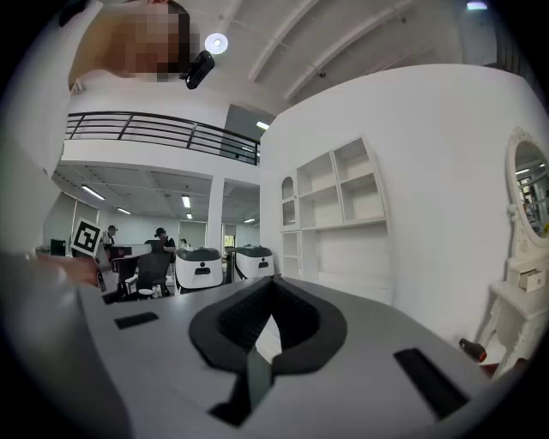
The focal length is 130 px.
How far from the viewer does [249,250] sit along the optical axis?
1677 millimetres

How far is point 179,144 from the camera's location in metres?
2.102

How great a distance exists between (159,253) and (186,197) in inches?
77.52

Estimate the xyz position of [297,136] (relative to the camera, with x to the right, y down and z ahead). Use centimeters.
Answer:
(34.4, -117.5, 175.7)

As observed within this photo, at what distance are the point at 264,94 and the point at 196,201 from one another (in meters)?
4.141

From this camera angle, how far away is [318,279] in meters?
1.204

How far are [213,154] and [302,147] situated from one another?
65.58 inches

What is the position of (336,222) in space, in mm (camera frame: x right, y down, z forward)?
(582, 70, 1139)

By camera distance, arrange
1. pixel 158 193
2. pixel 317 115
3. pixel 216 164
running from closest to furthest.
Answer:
pixel 317 115, pixel 216 164, pixel 158 193

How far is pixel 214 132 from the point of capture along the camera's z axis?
2.517m

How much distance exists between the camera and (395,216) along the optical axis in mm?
750

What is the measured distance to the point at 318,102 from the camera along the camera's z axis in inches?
55.45

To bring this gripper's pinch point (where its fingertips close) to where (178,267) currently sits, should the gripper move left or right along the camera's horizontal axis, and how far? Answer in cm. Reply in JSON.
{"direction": "left", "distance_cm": 101.0}

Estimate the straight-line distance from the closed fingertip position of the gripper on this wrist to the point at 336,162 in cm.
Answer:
111.0

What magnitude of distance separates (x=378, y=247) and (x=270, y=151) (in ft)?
7.695

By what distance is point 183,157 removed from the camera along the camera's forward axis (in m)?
1.920

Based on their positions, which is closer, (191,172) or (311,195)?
(311,195)

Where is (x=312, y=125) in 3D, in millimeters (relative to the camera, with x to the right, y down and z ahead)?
(514, -1200, 1500)

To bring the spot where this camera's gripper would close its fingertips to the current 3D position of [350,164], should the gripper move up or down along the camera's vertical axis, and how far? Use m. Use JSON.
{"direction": "up", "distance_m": 0.528}

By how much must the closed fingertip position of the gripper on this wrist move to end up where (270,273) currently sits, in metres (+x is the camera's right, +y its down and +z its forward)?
(-0.045, 0.766, 1.622)

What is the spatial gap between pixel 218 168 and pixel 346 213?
7.395 ft

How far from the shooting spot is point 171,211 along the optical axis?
4.485 m

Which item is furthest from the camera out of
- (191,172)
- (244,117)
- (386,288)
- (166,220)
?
(166,220)

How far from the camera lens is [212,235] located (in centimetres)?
204.1

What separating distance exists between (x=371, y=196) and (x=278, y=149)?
5.796 ft

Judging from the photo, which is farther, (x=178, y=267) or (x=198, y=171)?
(x=198, y=171)

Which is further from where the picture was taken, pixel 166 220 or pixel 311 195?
pixel 166 220
